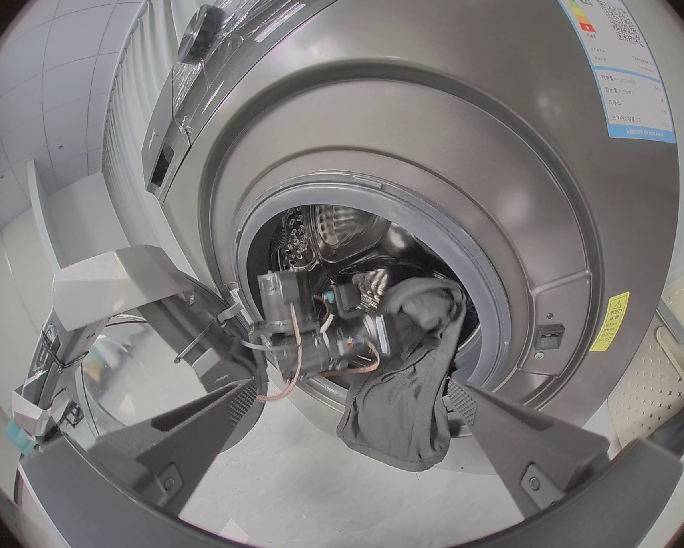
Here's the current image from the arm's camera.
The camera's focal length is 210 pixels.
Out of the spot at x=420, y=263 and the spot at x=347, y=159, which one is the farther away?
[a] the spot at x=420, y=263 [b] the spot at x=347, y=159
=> [a] the spot at x=420, y=263
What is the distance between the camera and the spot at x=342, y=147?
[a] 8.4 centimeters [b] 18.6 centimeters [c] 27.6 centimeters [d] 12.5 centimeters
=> [d] 12.5 centimeters
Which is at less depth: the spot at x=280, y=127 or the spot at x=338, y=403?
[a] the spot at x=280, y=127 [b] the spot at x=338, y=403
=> [a] the spot at x=280, y=127
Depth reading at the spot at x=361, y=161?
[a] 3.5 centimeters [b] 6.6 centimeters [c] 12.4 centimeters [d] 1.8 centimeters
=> [c] 12.4 centimeters
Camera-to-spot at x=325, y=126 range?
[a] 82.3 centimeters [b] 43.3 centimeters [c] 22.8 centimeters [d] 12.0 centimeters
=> [d] 12.0 centimeters
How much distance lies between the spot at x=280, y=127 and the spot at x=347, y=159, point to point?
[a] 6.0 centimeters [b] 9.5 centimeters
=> [a] 6.0 centimeters
